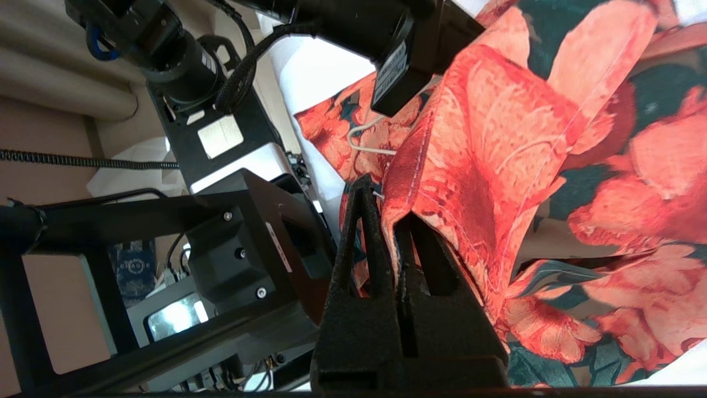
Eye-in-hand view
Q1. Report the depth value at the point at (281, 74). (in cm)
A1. about 56.3 cm

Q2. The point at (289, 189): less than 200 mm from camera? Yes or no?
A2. no

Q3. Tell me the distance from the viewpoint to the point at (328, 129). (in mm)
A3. about 484 mm

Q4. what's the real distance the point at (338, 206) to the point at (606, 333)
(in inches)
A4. about 13.6 in

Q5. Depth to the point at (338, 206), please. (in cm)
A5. about 51.3 cm

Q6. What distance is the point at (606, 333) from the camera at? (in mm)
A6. about 356 mm

